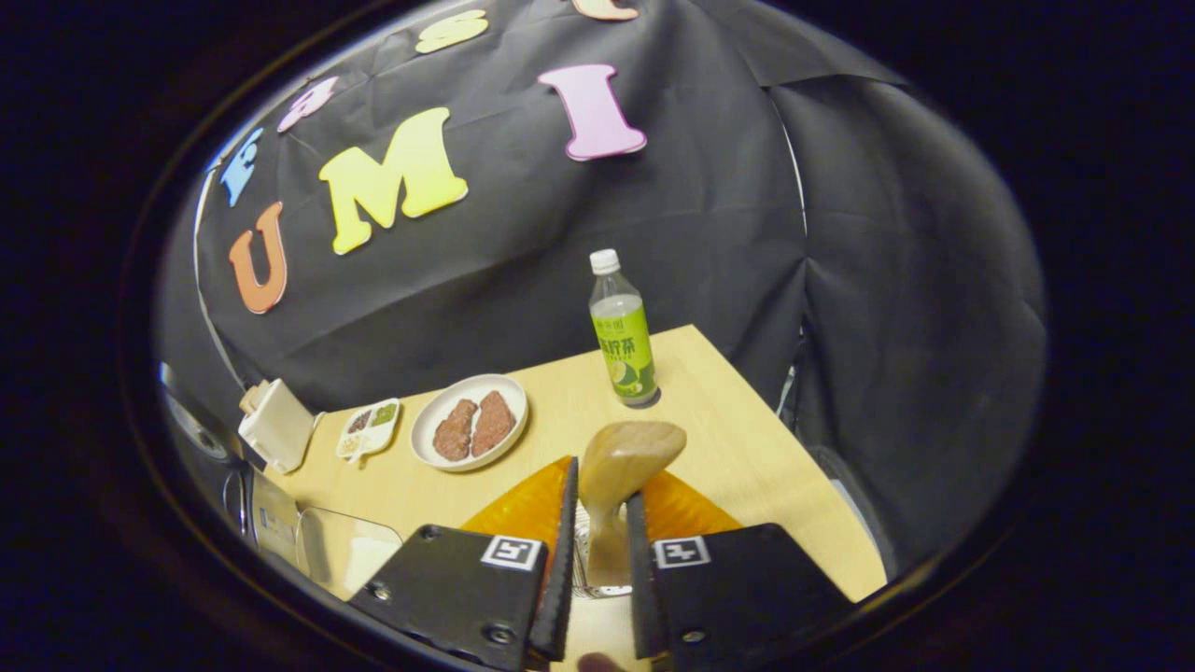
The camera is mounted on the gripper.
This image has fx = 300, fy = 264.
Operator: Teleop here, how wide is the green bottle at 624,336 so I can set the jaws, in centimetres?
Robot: About 6.0 centimetres.
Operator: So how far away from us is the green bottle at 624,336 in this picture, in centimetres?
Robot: About 33.4 centimetres.
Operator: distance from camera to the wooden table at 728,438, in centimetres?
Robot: About 30.0 centimetres.
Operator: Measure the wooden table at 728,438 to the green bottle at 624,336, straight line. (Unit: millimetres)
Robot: About 178 millimetres.
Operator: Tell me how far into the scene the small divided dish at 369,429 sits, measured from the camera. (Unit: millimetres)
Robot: About 432 millimetres.
